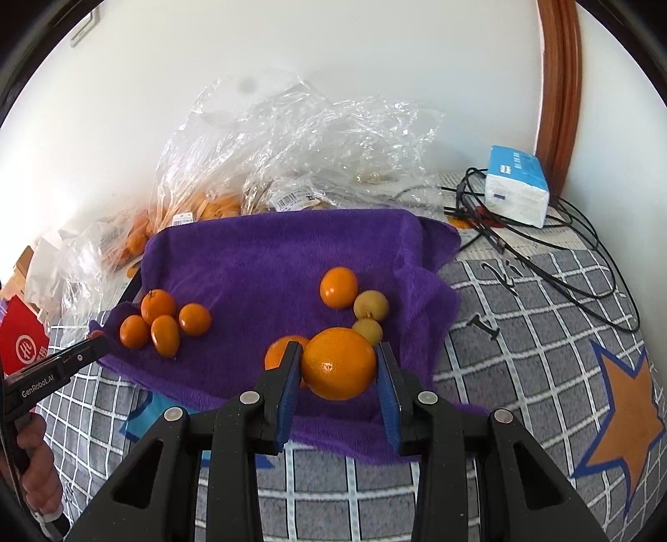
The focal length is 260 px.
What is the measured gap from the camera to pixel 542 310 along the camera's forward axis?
0.614 ft

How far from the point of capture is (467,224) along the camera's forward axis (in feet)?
0.924

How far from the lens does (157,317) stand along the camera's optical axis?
0.703 feet

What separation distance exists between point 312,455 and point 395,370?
11.1cm

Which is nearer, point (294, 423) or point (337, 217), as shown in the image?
point (294, 423)

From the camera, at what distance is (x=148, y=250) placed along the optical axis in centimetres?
27.9

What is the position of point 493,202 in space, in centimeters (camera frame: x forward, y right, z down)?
(27.6, 20.0, -10.5)

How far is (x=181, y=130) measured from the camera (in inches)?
9.73

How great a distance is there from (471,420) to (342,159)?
32.2cm

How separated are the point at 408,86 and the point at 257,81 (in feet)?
0.725

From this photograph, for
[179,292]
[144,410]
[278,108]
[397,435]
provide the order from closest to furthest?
[397,435], [144,410], [179,292], [278,108]

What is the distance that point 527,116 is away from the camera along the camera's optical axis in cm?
29.0

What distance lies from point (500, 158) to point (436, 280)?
0.857 ft

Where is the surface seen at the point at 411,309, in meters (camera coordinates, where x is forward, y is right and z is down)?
(0.175, 0.051, 0.018)

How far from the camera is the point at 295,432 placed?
0.136 metres

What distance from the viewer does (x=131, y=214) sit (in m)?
0.343

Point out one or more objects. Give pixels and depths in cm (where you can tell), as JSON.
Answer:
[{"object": "blue-and-white tissue pack", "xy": [517, 192], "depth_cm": 24.5}, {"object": "grey checked cover", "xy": [521, 334], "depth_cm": 17.6}, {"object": "partly hidden orange", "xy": [278, 355]}, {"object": "red box", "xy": [21, 338]}]

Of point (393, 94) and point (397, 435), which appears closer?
point (397, 435)
